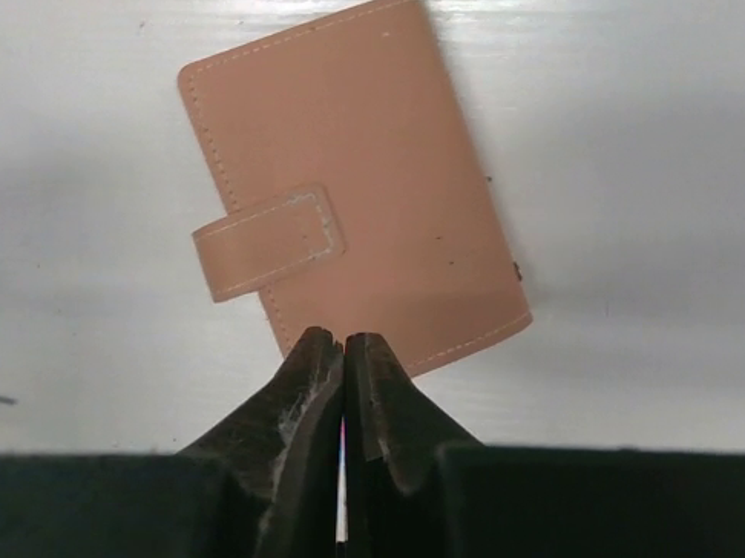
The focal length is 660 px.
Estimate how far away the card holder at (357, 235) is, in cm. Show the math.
Real size ≈ 8.5 cm
Edge pixels: (199, 254), (477, 159)
Size in pixels = √((477 − 199)² + (254 − 159)²) = 294 px
Depth = focal length × real size ÷ size in pixels = 660 × 8.5 ÷ 294 = 19.1 cm
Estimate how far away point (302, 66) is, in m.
0.181
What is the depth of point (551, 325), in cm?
21.5
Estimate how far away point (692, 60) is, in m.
0.184
